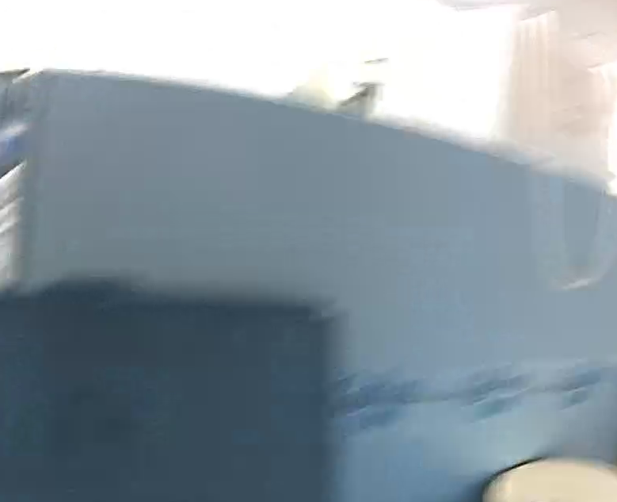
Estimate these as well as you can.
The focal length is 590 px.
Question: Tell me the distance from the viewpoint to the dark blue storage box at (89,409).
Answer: about 20.1 centimetres

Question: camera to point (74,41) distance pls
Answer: about 332.4 centimetres

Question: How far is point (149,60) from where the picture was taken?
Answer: about 349.7 centimetres

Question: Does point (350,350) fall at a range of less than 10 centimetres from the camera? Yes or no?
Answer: no

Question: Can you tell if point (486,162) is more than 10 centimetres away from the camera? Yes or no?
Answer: yes

